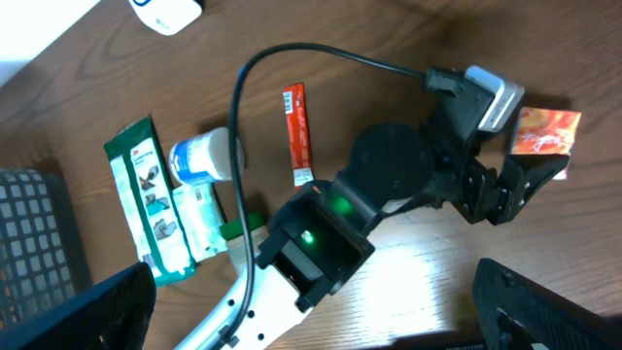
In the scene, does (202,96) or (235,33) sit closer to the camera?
(235,33)

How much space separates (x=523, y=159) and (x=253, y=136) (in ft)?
1.19

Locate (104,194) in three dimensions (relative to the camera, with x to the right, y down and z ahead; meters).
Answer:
(-0.419, 0.044, 0.644)

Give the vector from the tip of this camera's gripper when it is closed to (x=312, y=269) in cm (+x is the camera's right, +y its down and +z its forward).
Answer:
(0.4, 4.0, 15.2)

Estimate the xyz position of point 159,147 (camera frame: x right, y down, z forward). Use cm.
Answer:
(-27.1, -4.8, 57.5)

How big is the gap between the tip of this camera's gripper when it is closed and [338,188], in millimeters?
136

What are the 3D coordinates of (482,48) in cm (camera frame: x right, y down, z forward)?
(20.8, -15.0, 37.4)

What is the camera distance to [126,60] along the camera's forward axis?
1.950ft

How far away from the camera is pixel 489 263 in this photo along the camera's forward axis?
0.09 m

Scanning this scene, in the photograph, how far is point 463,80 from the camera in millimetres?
251

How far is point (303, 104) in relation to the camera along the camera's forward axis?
46.1cm

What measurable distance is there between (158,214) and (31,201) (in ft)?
0.91

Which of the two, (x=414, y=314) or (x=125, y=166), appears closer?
(x=414, y=314)

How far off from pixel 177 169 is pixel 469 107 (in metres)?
0.40

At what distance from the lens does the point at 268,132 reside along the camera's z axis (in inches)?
19.30

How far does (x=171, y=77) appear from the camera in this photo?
555 mm

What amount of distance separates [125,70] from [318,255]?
22.10 inches

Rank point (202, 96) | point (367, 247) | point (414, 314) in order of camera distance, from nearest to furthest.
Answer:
point (367, 247), point (414, 314), point (202, 96)

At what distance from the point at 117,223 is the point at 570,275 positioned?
743 mm

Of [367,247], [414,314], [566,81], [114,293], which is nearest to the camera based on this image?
[114,293]

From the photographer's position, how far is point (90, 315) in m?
0.07

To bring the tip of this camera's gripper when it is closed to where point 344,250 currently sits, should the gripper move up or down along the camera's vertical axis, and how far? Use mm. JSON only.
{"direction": "down", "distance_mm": 26}

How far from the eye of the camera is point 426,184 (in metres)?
0.21

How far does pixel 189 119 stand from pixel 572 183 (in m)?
0.55

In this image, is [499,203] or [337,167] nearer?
[499,203]

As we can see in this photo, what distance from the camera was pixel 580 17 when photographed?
0.34m

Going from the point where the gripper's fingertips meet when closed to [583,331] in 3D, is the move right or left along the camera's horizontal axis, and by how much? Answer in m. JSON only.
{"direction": "right", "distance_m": 0.051}
